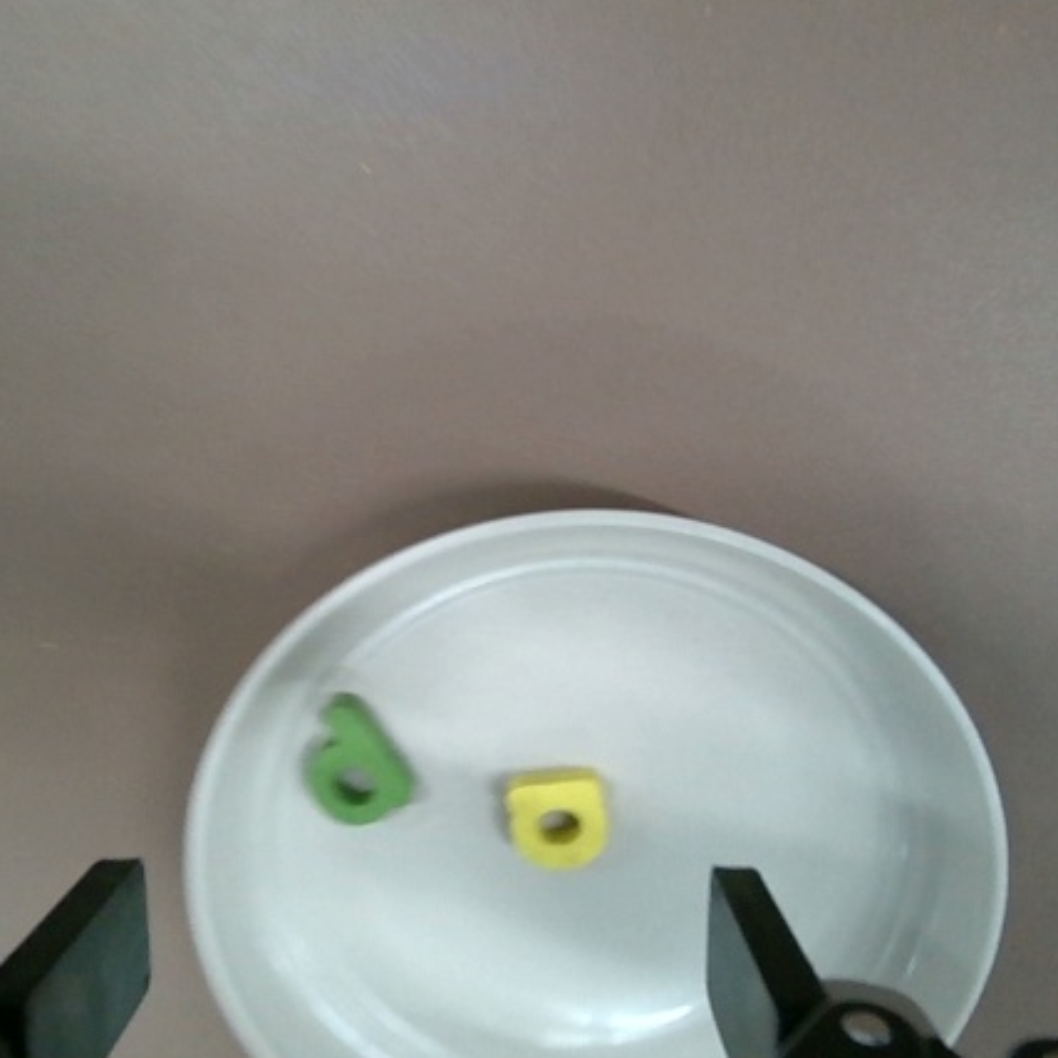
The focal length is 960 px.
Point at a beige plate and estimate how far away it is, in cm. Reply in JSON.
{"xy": [791, 662], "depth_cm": 23.1}
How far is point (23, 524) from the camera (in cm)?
24.5
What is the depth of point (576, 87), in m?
0.210
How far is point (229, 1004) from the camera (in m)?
0.248
